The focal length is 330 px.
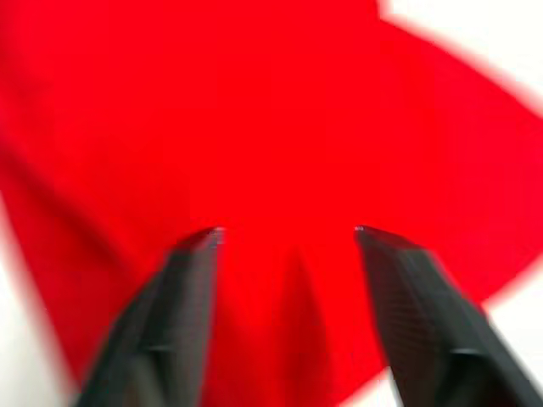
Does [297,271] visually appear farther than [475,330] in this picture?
Yes

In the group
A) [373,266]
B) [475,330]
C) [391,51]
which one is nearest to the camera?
[475,330]

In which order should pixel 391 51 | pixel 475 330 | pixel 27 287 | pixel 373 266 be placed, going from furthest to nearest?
pixel 391 51
pixel 27 287
pixel 373 266
pixel 475 330

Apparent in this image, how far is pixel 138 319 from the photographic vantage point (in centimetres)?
6.0

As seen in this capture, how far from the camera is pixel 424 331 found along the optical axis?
2.40 inches

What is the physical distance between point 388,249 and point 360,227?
0.02 m

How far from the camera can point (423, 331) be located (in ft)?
0.20

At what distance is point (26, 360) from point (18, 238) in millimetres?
45

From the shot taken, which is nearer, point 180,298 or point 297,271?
point 180,298

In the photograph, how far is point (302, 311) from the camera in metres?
0.10

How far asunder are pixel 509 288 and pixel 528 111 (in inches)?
4.30

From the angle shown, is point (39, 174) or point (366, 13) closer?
point (39, 174)

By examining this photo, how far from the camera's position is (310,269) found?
0.352 ft

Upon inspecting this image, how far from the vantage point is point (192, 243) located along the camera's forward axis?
8.0 cm

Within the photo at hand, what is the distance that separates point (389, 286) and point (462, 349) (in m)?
0.02

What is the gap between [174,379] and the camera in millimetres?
60

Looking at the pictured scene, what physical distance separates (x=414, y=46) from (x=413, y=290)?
185 millimetres

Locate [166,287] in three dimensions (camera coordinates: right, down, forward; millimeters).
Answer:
(-21, 17, 66)

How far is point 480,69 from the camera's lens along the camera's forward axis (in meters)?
0.19

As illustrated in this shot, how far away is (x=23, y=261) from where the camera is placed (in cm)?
12.3

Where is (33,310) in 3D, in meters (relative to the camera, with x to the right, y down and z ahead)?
(-0.087, 0.040, 0.119)

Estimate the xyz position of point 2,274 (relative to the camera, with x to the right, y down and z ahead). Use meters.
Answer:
(-0.104, 0.028, 0.126)
